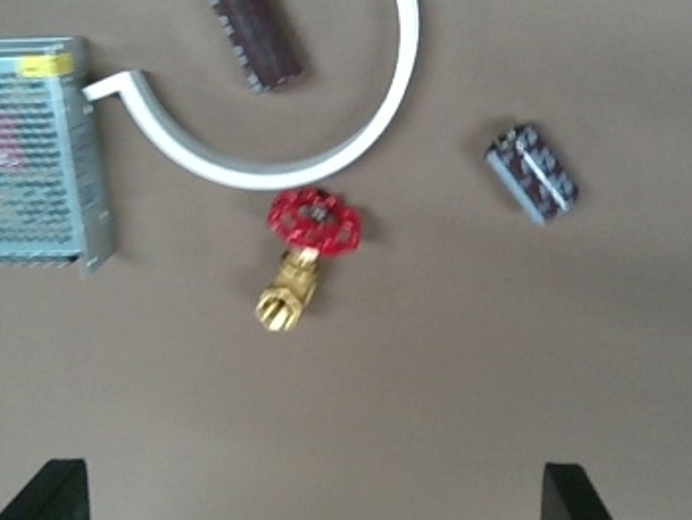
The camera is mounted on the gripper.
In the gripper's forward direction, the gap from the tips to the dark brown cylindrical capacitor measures 24 cm.
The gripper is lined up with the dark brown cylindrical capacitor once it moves 5 cm left and 13 cm up.
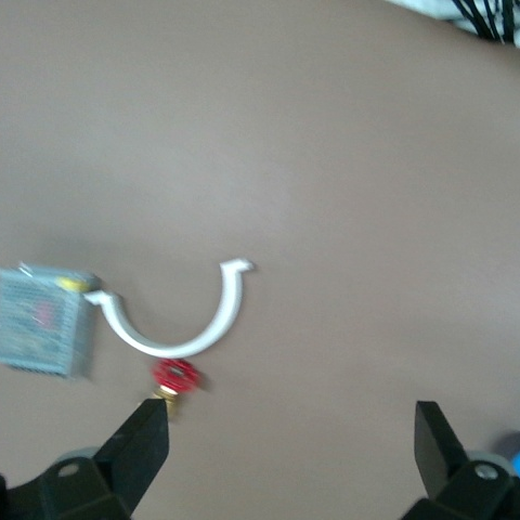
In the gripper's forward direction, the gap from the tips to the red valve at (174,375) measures 31 cm.
